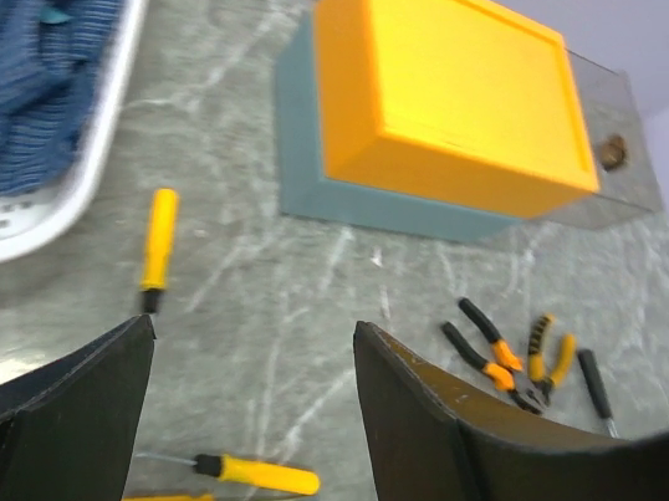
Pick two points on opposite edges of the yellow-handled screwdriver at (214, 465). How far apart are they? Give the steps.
Physical span ≈ 13.3 cm
Opposite edges: (145, 452), (318, 486)
Apparent span = √((318 - 145)² + (486 - 452)²) = 176 px
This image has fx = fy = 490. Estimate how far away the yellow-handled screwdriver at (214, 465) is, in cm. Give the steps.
Distance = focal length · physical span / apparent span = 490 · 13.3 / 176 = 37.0 cm
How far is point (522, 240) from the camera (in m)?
0.584
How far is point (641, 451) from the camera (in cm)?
3.9
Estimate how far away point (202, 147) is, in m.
0.421
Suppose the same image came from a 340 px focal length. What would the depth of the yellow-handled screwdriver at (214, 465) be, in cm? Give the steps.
Distance = focal length · physical span / apparent span = 340 · 13.3 / 176 = 25.7 cm
